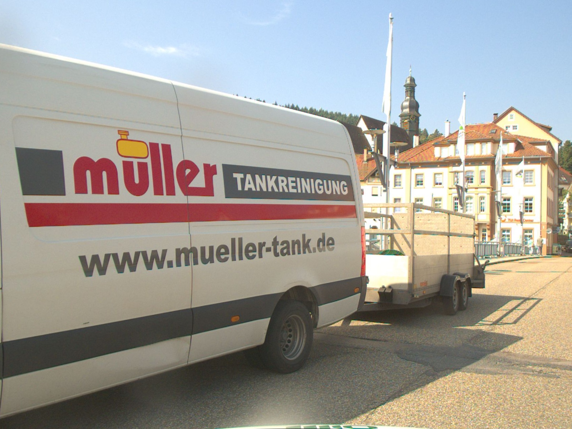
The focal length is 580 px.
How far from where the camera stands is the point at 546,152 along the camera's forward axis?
6429cm

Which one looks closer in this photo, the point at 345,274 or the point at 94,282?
the point at 94,282

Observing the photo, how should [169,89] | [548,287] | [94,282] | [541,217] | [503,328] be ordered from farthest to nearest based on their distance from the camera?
[541,217] > [548,287] > [503,328] > [169,89] > [94,282]

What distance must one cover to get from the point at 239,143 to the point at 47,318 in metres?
2.27

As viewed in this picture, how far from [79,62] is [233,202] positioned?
1.67 m

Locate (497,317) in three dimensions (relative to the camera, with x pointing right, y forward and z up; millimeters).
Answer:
(3500, 9466, -1622)

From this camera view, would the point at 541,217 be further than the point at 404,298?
Yes

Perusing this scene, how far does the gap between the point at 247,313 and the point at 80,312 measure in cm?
163

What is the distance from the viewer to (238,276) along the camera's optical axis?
506 centimetres

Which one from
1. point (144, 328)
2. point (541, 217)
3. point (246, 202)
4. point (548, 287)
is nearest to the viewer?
point (144, 328)

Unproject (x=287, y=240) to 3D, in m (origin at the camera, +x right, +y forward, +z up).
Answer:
(0.02, 5.63, -0.25)

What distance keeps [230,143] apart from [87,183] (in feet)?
4.85

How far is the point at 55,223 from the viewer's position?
12.3 ft

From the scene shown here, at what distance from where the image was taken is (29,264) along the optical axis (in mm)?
3574

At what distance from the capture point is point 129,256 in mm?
4185

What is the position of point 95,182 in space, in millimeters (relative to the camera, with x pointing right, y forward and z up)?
(-1310, 4014, 208)

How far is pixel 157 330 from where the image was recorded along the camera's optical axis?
4.36m

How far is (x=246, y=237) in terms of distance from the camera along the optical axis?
17.0 ft

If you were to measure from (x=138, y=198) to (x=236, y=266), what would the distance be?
113cm

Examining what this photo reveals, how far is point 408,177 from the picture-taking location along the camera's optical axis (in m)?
73.2

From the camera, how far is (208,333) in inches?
188

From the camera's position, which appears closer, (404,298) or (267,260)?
(267,260)

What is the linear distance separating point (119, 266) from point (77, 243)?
347 mm
